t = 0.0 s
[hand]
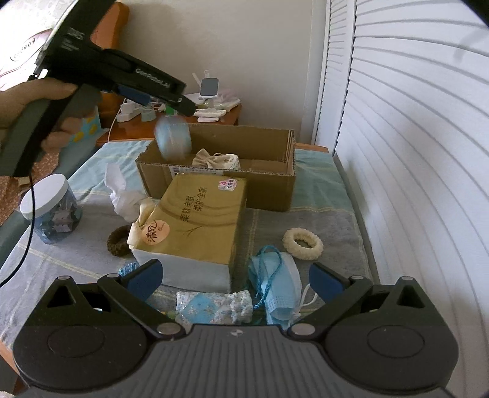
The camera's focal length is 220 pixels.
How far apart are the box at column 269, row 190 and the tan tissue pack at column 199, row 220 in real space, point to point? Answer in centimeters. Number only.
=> 11.0
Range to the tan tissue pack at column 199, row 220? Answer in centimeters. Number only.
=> 22.1
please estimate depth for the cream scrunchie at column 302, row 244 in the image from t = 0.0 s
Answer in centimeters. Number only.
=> 25.7
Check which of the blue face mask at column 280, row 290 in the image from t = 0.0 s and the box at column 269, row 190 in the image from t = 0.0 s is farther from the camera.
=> box
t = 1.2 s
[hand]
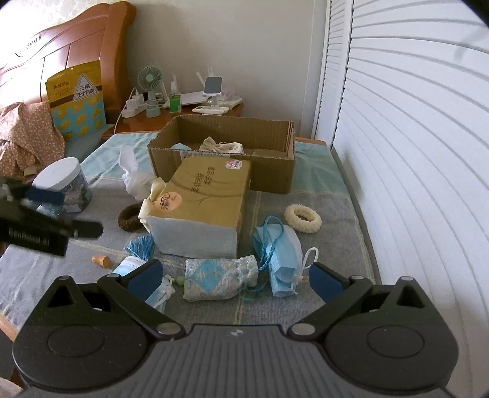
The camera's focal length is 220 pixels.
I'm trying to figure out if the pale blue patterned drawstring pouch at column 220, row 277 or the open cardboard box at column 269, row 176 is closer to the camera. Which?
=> pale blue patterned drawstring pouch
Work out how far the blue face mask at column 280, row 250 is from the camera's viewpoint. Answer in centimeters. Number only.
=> 21.2
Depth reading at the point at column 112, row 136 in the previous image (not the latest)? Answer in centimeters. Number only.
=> 69.1
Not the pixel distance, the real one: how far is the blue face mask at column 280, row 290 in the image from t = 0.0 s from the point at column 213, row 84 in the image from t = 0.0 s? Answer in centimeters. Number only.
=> 72.7
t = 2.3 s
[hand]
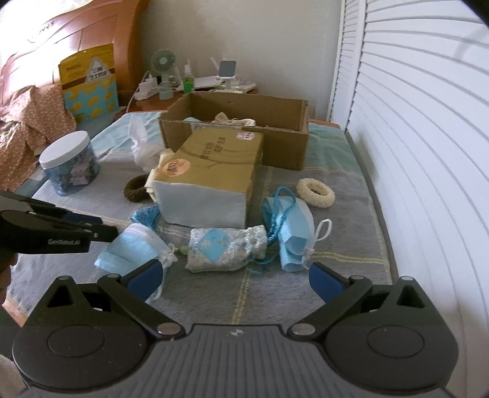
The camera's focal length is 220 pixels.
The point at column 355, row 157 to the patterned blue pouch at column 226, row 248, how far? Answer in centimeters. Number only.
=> 30.2
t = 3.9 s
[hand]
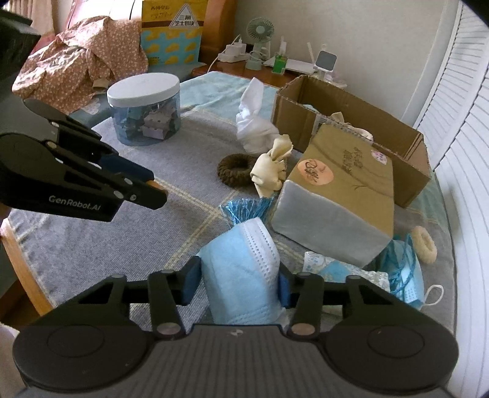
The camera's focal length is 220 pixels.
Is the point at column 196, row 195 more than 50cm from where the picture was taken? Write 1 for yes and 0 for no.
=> 0
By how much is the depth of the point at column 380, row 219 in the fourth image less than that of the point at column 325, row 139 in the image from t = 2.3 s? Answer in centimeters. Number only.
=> 25.5
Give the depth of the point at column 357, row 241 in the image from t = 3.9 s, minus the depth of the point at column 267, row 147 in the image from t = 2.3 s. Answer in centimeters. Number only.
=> -14.9
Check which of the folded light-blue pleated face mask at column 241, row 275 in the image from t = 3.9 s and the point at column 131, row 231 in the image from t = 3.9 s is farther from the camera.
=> point at column 131, row 231 in the image from t = 3.9 s
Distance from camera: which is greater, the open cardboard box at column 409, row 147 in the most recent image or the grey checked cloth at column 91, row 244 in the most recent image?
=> open cardboard box
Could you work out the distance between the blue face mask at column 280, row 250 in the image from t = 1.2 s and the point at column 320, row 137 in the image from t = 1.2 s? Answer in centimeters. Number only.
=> 72.9
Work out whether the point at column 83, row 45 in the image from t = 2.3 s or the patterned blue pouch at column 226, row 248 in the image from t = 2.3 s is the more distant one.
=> point at column 83, row 45 in the image from t = 2.3 s
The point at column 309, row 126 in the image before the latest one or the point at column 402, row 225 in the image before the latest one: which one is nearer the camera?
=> point at column 402, row 225 in the image before the latest one
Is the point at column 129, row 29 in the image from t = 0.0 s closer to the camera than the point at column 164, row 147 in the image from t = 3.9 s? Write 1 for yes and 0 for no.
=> 0
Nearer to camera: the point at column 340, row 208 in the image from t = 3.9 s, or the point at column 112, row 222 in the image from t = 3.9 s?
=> point at column 340, row 208 in the image from t = 3.9 s
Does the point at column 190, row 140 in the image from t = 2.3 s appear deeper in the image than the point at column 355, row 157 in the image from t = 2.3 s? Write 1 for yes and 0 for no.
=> 0
